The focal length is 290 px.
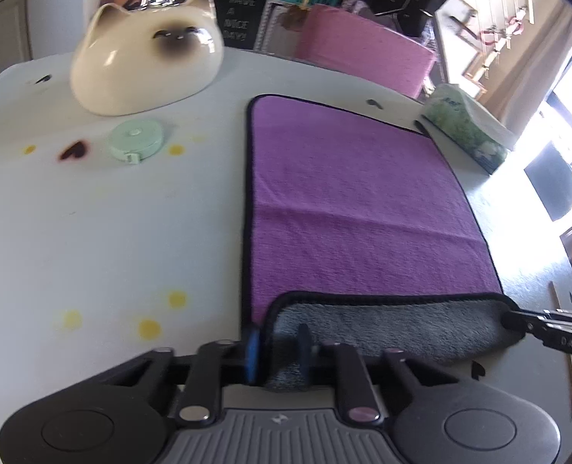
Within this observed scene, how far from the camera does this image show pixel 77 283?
14.8 centimetres

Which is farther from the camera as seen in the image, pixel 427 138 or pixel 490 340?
pixel 427 138

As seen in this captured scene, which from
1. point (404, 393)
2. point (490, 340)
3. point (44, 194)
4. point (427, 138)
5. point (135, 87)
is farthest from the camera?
point (427, 138)

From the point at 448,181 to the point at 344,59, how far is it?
122.4cm

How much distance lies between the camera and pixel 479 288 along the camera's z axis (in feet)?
0.813

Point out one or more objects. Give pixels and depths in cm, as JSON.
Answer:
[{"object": "table", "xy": [107, 233], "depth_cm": 17.3}, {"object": "towel", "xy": [356, 214], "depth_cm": 24.5}]

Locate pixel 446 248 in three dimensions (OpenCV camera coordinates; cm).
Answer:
(16.5, 1.4, 26.1)

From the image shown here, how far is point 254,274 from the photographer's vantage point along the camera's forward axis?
18.6cm

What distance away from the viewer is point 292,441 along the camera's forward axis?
0.048 metres

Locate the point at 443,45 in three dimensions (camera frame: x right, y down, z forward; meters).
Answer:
(0.983, -1.211, 1.310)

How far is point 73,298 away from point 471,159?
580mm

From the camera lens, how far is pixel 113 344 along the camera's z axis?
13.6 centimetres

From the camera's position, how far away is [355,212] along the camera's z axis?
0.807 ft

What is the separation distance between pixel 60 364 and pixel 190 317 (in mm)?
92

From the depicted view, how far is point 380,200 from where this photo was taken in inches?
10.50

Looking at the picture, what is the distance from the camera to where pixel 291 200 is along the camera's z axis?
23.1 cm

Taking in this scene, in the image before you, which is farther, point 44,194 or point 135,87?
point 135,87

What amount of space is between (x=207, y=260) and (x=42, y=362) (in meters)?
0.133
